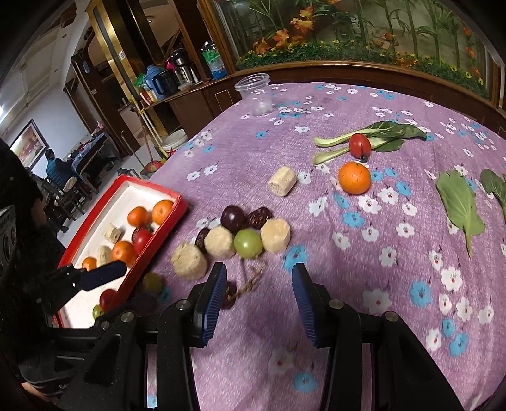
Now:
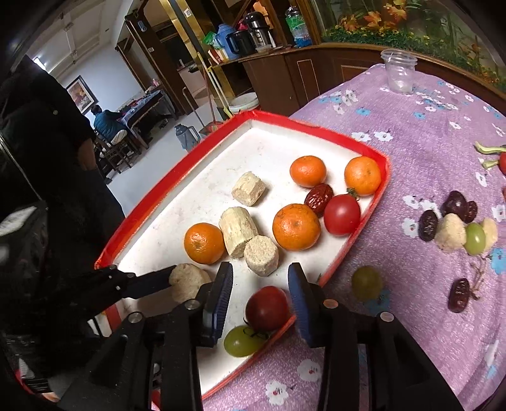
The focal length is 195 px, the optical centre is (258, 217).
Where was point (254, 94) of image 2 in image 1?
[182, 131]
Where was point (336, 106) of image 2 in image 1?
[188, 151]
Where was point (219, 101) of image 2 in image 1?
[154, 141]
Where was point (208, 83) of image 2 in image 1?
[143, 125]
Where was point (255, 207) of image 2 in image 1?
hidden
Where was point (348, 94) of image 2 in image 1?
[202, 136]
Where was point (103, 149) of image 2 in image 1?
[56, 197]
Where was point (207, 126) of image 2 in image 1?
[147, 167]
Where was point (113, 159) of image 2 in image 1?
[67, 207]
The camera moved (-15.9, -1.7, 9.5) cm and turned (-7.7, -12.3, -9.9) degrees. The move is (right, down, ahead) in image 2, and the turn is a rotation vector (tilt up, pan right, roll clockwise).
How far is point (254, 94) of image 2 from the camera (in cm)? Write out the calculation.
In image 1: (182, 131)
Lens distortion: too large to triangulate
Depth ≈ 159.2 cm
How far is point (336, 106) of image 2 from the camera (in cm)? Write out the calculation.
In image 1: (188, 151)
Lens distortion: too large to triangulate
Depth ≈ 25.4 cm
